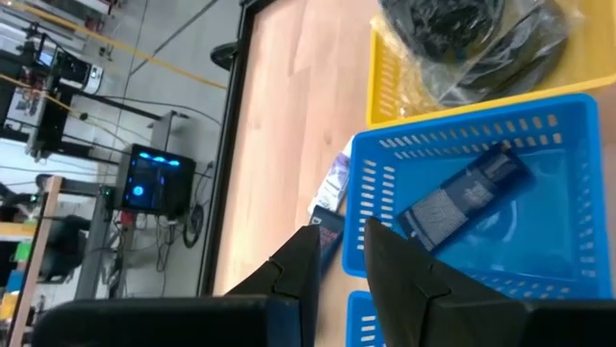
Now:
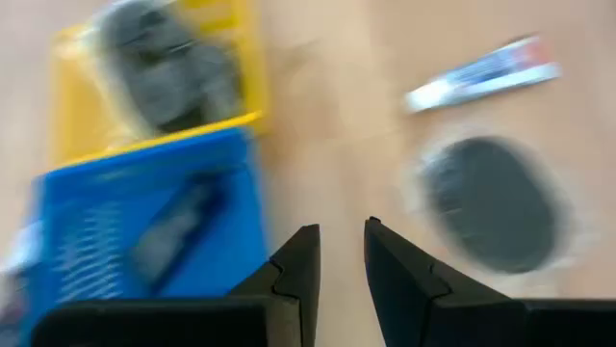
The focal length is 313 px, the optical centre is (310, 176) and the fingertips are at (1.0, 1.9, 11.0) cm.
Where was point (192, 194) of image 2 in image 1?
[490, 166]
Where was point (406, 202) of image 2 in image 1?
out of view
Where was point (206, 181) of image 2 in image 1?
[511, 155]
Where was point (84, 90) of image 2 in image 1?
[390, 60]
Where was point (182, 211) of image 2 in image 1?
[471, 184]
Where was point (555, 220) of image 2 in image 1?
out of view
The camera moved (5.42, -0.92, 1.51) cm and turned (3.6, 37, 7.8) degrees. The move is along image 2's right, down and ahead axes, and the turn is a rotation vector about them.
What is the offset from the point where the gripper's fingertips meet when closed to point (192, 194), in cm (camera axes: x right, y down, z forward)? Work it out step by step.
Match in image 1: (490, 166)
Lens distortion: small
With the camera's turn undone = (490, 166) rotated by (-3.6, -37, -7.8) degrees = (270, 178)
Shift in x = 270 - 192 = 78 px
Pixels from centre = 270 - 310 = -40 px
Depth = (focal length * move right - pixels from centre * move ahead) / shift = (313 * 5.42 - (-40) * 1.51) / 78 = (1696.46 - (-60.4)) / 78 = 1756.86 / 78 = 22.5 cm
Right of the camera = (x - centre x) * depth / focal length = (192 - 310) * 22.5 / 313 = -8.5 cm
Down from the camera = (y - centre y) * depth / focal length = (194 - 176) * 22.5 / 313 = 1.3 cm
From the fingertips = (right, down, depth) - fingertips = (-8.5, 1.3, 22.5) - (1.0, 1.9, 11.0) = (-9.5, -0.6, 11.5) cm
If I closed now, would that point be between the fingertips? no
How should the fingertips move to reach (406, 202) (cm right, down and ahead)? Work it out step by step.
Match in image 1: out of view, so can't triangulate
Depth: about 22.5 cm
Right of the camera = (x - centre x) * depth / focal length = (406 - 310) * 22.5 / 313 = 6.9 cm
Down from the camera = (y - centre y) * depth / focal length = (202 - 176) * 22.5 / 313 = 1.9 cm
From the fingertips = (right, down, depth) - fingertips = (6.9, 1.9, 22.5) - (1.0, 1.9, 11.0) = (5.9, 0.0, 11.5) cm
If I closed now, would that point be between the fingertips? no
